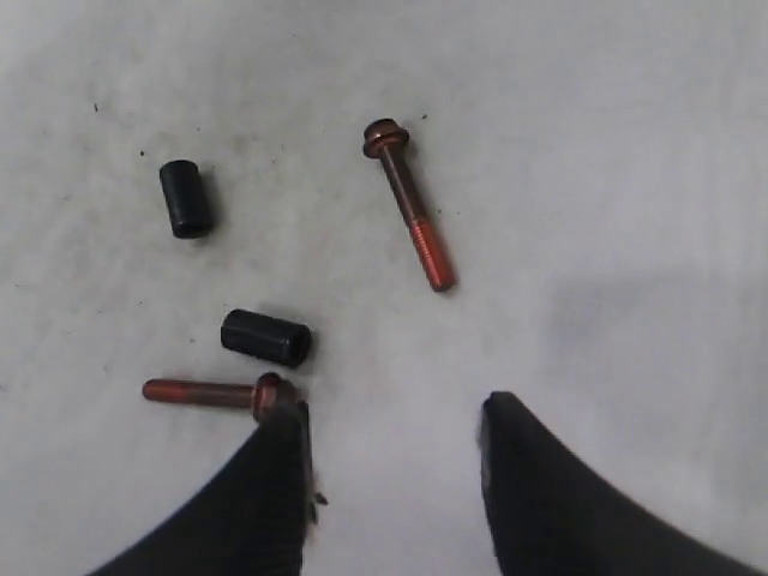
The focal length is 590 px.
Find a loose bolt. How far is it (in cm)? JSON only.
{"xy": [408, 203], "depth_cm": 21.9}
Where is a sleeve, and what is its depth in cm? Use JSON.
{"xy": [186, 198], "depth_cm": 24.2}
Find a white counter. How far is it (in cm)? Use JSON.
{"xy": [625, 145], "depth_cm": 20.1}
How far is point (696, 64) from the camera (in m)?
0.20
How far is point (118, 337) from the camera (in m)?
0.26
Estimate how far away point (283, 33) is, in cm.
25.7
